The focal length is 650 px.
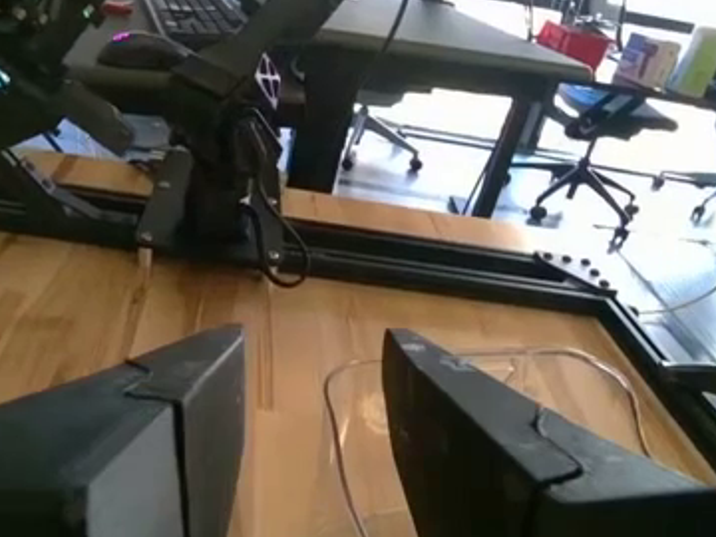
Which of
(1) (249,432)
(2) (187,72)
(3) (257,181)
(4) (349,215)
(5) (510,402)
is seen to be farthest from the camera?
(4) (349,215)

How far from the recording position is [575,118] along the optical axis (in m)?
2.848

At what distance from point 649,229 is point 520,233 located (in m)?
2.749

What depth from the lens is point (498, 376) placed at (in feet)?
1.683

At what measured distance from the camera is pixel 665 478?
0.064 metres

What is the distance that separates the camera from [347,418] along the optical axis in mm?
429

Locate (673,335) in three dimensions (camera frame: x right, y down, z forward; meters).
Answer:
(1.034, 0.218, 2.326)

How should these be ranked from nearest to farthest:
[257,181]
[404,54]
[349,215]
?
[257,181], [349,215], [404,54]

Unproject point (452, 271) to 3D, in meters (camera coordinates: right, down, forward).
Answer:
(0.083, 0.002, 0.608)

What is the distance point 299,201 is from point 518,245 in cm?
23.2

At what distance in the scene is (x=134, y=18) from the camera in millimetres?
964

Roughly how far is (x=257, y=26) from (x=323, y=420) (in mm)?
315

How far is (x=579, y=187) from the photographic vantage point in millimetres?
3376

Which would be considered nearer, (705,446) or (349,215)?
(705,446)

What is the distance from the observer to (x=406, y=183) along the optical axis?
285.2 centimetres

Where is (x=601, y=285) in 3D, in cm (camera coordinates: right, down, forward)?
(22.3, 1.5, 64.1)

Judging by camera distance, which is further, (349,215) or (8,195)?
(349,215)

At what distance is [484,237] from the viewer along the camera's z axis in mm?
708

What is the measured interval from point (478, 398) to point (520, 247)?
634 mm

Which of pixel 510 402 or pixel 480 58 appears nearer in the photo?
pixel 510 402

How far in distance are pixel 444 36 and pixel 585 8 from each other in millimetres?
2213

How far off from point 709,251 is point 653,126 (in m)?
0.694

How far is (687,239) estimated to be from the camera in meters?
3.211
